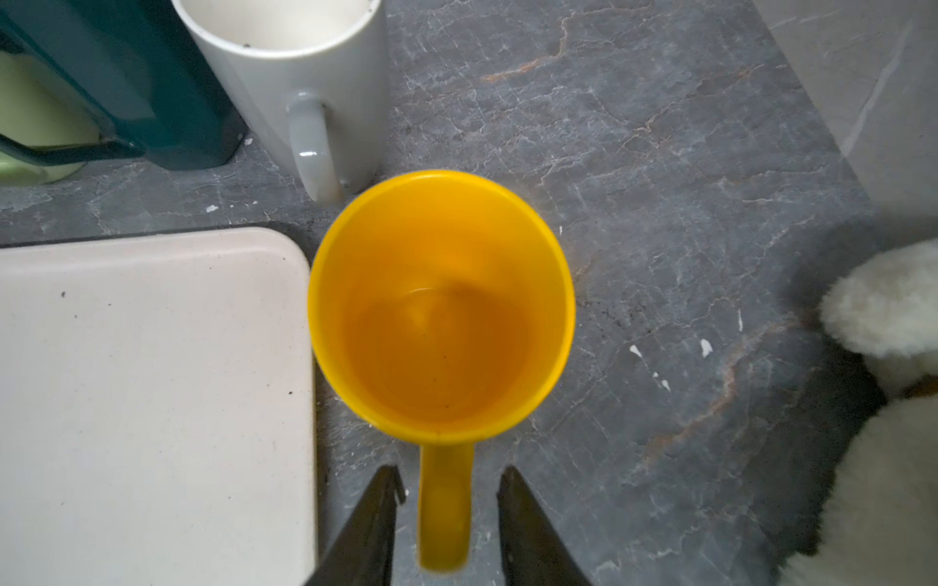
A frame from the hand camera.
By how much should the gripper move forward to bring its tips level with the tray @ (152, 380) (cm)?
7.2 cm
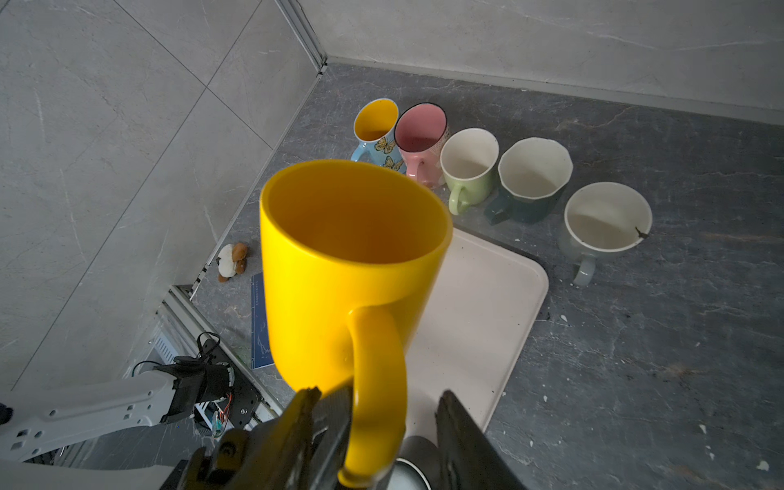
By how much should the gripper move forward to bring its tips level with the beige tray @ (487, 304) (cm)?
28.5 cm
